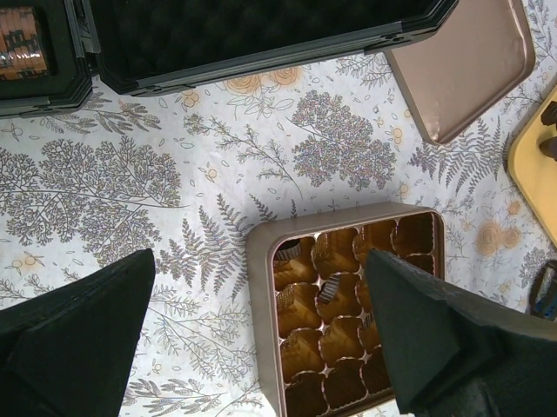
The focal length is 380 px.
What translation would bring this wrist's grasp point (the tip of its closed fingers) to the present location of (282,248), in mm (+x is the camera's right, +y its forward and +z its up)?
(10, 196, -16)

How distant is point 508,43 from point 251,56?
15.11 inches

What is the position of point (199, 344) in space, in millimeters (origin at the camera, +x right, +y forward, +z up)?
(-73, 339, -125)

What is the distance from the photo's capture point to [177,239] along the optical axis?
1.051 ft

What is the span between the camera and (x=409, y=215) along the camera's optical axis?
363 mm

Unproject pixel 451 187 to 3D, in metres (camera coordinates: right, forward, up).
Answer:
(0.199, 0.437, 0.025)

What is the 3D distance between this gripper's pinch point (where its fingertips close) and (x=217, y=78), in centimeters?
14.1

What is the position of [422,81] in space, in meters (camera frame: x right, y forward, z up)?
(0.152, 0.400, 0.135)

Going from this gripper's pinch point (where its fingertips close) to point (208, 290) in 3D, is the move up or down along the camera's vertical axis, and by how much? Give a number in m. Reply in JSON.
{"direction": "down", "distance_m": 0.054}

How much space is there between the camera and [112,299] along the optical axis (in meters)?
0.106

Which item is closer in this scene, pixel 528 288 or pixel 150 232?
pixel 150 232

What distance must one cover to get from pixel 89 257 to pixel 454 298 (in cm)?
28.1

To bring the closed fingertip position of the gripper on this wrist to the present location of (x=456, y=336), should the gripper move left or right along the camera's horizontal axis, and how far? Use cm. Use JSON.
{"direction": "right", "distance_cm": 4.6}

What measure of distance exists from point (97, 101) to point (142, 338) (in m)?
0.200

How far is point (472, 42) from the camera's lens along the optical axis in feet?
1.381

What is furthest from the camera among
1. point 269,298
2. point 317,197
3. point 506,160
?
point 506,160

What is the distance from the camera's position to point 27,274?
10.94 inches

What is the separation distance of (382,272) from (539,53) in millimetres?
490

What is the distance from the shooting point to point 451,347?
8.4 centimetres

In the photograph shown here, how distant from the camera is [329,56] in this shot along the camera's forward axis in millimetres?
222

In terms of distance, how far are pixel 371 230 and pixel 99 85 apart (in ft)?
0.884

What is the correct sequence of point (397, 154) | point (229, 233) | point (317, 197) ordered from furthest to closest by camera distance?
point (397, 154) > point (317, 197) > point (229, 233)

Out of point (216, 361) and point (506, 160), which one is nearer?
point (216, 361)

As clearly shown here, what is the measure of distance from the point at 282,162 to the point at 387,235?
0.125 metres

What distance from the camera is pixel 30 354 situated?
0.225 feet

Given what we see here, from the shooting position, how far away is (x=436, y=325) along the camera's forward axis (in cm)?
9.1
